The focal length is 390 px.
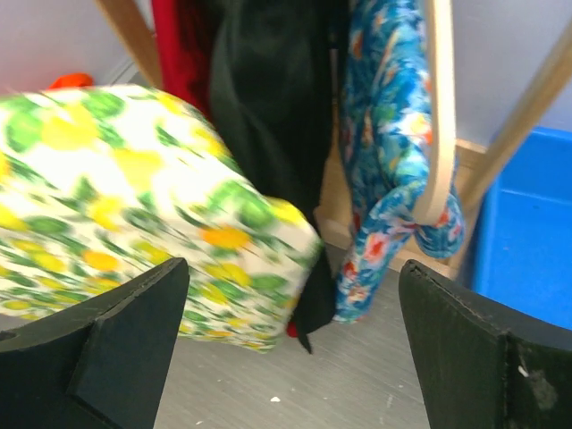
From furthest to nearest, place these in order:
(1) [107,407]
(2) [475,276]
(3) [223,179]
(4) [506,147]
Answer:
1. (2) [475,276]
2. (4) [506,147]
3. (3) [223,179]
4. (1) [107,407]

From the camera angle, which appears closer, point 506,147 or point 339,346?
point 506,147

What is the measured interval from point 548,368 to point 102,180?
0.170m

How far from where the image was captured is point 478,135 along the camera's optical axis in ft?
2.084

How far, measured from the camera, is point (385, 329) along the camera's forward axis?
0.550 m

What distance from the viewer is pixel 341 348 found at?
54.4 centimetres

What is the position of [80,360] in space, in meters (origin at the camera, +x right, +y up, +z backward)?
(-0.041, -0.029, -0.078)

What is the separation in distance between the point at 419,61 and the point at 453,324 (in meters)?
0.230

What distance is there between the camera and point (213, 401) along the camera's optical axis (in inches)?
20.87

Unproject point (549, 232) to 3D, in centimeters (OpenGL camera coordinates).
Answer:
(41.3, -2.8, -58.7)

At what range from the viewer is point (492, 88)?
56.1 centimetres

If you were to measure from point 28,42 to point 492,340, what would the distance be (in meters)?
0.875

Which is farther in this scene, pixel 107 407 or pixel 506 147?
pixel 506 147

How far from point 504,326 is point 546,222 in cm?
63.4

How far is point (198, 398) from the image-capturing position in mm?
534

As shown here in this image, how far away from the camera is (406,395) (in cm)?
50.9

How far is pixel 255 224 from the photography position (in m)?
0.174

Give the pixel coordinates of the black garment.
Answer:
(273, 98)
